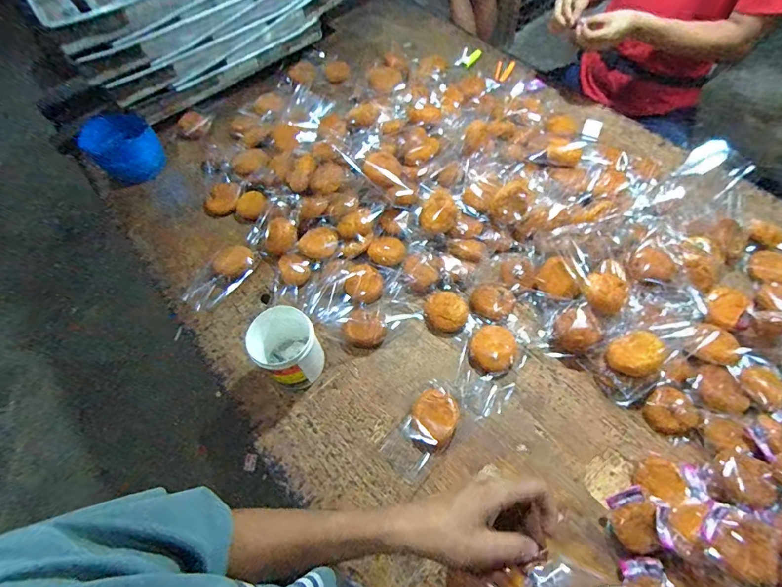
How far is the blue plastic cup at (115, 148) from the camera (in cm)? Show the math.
Endpoints: (92, 117), (156, 176)
Actual size ≈ 22.7 cm
Size in the image = √((156 − 92)² + (176 − 117)²) = 87 px
Focal length ≈ 390 px
Depth = focal length × actual size / size in the image = 390 × 22.7 / 87 = 101.8 cm
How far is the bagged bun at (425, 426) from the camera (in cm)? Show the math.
Endpoints: (452, 394), (395, 469)
Actual size ≈ 16.1 cm
Size in the image = √((452 − 395)² + (469 − 394)²) = 94 px
Depth = focal length × actual size / size in the image = 390 × 16.1 / 94 = 66.8 cm
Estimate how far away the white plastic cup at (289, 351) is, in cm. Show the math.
Endpoints: (285, 305), (285, 386)
Actual size ≈ 14.6 cm
Size in the image = 386 − 305 = 81 px
Depth = focal length × actual size / size in the image = 390 × 14.6 / 81 = 70.3 cm
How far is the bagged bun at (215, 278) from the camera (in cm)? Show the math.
Endpoints: (248, 247), (190, 308)
Actual size ≈ 18.4 cm
Size in the image = √((248 − 190)² + (308 − 247)²) = 84 px
Depth = focal length × actual size / size in the image = 390 × 18.4 / 84 = 85.4 cm
